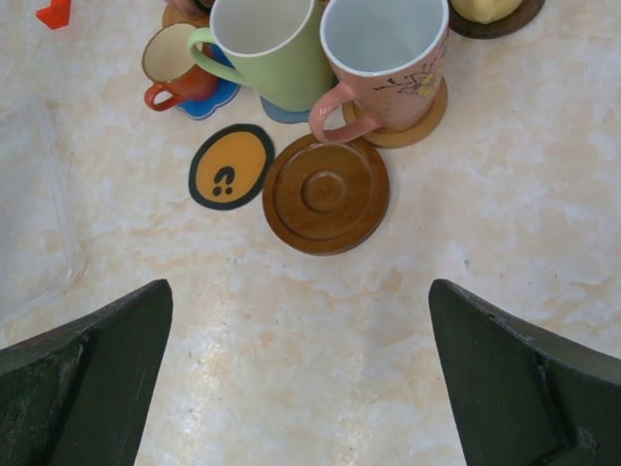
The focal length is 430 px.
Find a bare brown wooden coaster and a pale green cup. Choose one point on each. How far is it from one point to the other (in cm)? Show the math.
Bare brown wooden coaster: at (327, 189), depth ≈ 36.8 cm
Pale green cup: at (266, 17), depth ≈ 34.4 cm
Gap in the image plane ≈ 14.4 cm
Depth gap = 36.8 - 34.4 = 2.4 cm
Distance = √(gap in the image plane² + depth gap²) = √(14.4² + 2.4²) = 14.6 cm
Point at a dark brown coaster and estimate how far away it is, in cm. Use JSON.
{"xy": [512, 22], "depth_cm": 35.9}
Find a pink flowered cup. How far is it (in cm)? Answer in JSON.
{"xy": [386, 22], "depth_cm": 31.3}
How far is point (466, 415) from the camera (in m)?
0.116
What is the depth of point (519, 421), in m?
0.087
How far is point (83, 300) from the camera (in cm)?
41.8
